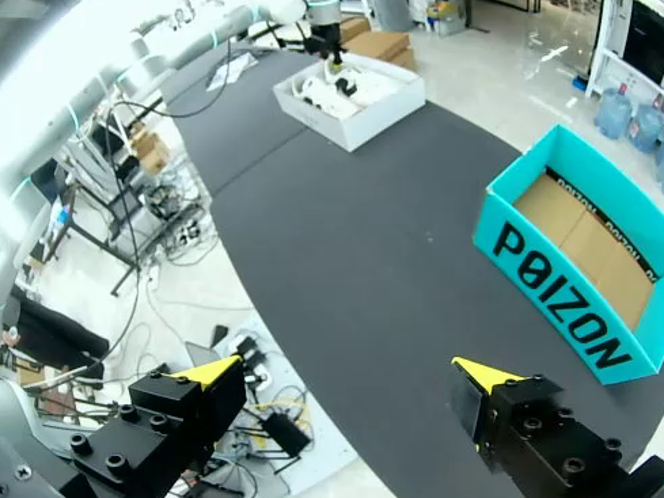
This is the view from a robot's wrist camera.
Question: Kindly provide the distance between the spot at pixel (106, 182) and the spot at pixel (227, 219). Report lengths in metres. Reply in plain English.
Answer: The distance from the spot at pixel (106, 182) to the spot at pixel (227, 219) is 1.77 m.

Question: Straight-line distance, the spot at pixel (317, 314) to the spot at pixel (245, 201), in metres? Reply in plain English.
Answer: Taking depth into account, the spot at pixel (317, 314) and the spot at pixel (245, 201) are 0.38 m apart.

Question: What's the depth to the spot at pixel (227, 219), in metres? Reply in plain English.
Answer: Relative to the camera, the spot at pixel (227, 219) sits at a depth of 0.72 m.

